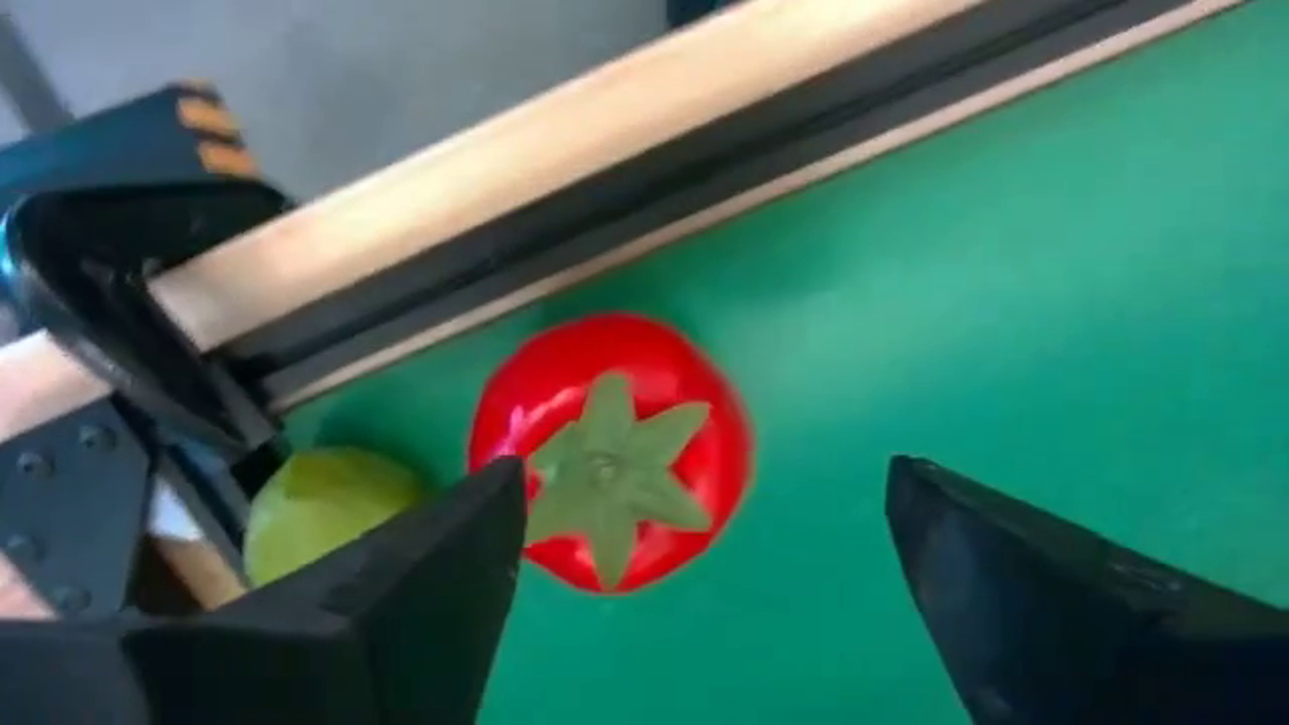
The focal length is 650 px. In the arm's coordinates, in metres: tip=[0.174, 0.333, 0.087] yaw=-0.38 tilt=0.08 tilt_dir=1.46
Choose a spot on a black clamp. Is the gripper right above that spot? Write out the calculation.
Black clamp: at (101, 345)
Where the gripper would land: (701, 420)
Error right in the image ~ -0.144 m
Error up in the image ~ 0.013 m
Image right, in the arm's axes = (cos(yaw), sin(yaw)) = (cos(-0.38), sin(-0.38)) = (0.929, -0.371)
Image up, in the arm's axes = (-sin(yaw), cos(yaw)) = (0.371, 0.929)
Move = error right * image right + error up * image up = -0.144 * (0.929, -0.371) + 0.013 * (0.371, 0.929) = (-0.129, 0.066) m
New position = tip + move = (0.174, 0.333) + (-0.129, 0.066) = (0.045, 0.399) m
Distance to move = sqrt((-0.129)**2 + 0.066**2) = 0.145 m
Lined up (within 0.02 m)? 0.145 >= 0.02, so no
